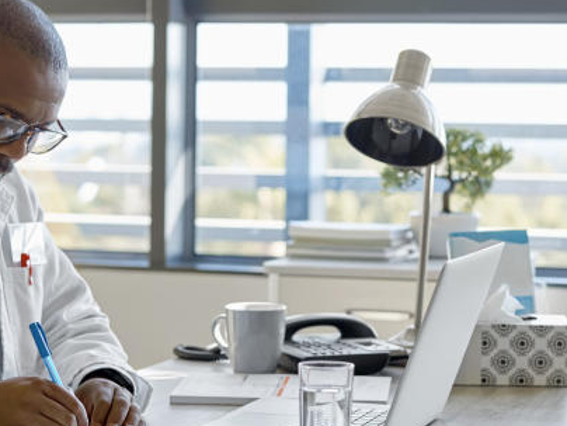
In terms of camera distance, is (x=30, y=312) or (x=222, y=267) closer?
(x=30, y=312)

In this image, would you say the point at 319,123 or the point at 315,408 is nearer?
the point at 315,408

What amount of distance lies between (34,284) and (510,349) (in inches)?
30.6

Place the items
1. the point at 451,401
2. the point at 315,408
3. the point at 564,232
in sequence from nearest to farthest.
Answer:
the point at 315,408, the point at 451,401, the point at 564,232

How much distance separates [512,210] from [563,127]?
27 centimetres

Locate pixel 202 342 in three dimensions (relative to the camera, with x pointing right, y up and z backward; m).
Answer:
(-0.22, -0.35, -3.83)

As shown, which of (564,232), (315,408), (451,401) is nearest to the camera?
(315,408)

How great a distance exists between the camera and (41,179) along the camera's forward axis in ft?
13.8

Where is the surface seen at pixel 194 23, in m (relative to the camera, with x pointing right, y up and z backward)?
(-0.26, 0.56, -4.08)

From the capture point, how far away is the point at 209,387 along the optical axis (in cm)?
211

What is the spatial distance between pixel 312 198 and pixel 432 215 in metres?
0.59

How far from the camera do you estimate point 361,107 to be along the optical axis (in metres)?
2.19

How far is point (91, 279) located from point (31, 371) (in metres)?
1.66

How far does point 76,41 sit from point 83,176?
1.32 feet

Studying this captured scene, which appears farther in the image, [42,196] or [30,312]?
[42,196]

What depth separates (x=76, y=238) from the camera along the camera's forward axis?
13.8 feet

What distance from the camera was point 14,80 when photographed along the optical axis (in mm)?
2043

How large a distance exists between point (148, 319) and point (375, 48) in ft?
3.27

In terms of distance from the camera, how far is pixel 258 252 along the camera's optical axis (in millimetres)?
4058

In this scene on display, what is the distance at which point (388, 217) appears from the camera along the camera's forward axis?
394cm

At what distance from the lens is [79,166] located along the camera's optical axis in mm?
4175

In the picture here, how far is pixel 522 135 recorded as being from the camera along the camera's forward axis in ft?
12.4

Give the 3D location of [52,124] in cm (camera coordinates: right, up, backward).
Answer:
(-35, 13, -210)
